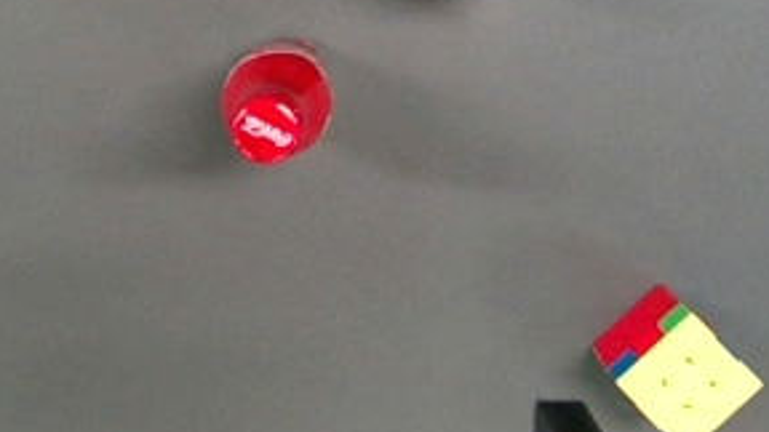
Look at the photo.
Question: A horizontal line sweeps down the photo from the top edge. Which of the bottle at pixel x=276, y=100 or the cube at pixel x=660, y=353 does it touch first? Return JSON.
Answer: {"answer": "the bottle"}

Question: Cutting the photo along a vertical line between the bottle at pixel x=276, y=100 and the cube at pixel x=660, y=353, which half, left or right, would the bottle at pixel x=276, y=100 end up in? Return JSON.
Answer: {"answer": "left"}

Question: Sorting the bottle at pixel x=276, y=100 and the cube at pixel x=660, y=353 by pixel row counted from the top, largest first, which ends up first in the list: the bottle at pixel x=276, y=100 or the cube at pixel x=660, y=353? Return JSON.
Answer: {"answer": "the cube"}

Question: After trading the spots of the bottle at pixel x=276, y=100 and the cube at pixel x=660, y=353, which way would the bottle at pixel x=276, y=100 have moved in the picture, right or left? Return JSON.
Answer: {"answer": "right"}

